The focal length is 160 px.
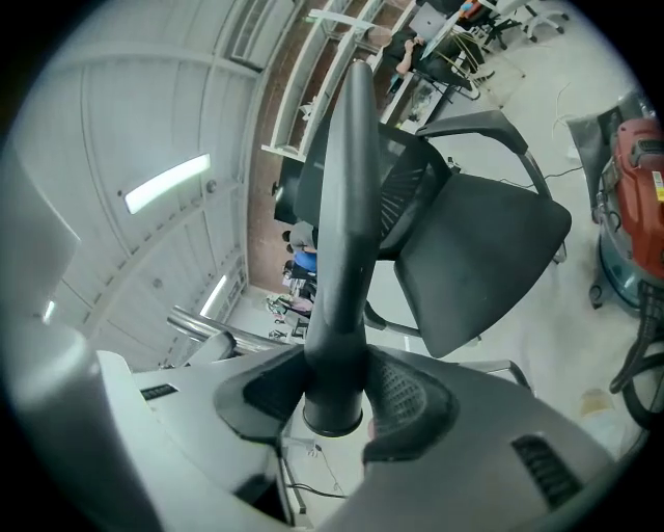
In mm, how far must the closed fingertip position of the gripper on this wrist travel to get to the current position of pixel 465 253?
468

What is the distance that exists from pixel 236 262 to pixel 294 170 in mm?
3457

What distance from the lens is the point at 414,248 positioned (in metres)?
0.599

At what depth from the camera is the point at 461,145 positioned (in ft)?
3.165

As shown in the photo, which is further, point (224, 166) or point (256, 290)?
point (256, 290)

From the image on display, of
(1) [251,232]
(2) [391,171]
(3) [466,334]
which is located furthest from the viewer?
(1) [251,232]

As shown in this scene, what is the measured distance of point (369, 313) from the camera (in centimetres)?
43.2

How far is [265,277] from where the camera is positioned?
516.7 centimetres

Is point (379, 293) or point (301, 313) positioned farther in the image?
point (301, 313)

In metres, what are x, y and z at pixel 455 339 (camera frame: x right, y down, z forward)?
(0.309, 0.180, 0.327)

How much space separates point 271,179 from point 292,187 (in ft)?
2.462

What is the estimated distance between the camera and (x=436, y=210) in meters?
0.521

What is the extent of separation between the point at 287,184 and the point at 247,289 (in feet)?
14.250

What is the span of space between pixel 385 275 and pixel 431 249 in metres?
1.314

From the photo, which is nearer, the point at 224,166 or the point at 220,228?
the point at 224,166

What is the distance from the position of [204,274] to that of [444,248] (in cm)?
434.3

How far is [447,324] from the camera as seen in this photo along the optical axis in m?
0.365

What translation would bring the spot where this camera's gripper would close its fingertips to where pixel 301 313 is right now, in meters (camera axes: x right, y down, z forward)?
(-0.531, 0.623, 2.244)

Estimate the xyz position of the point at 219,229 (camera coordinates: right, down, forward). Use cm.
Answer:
(-271.4, -94.4, 309.4)

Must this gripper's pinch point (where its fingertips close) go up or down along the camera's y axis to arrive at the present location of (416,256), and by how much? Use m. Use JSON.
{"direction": "up", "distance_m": 0.106}

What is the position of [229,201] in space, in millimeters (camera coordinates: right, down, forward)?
(-2464, -1592, 3056)

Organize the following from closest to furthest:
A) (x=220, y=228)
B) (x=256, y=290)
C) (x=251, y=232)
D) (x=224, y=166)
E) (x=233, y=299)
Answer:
(x=224, y=166), (x=220, y=228), (x=251, y=232), (x=233, y=299), (x=256, y=290)

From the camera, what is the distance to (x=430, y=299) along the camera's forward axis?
453 mm

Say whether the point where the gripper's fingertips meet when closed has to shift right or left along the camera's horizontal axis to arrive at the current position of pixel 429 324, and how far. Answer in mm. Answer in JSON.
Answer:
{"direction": "right", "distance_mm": 292}

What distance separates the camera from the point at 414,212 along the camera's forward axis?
1.861 feet

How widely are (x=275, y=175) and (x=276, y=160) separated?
295 millimetres

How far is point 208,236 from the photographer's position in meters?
2.765
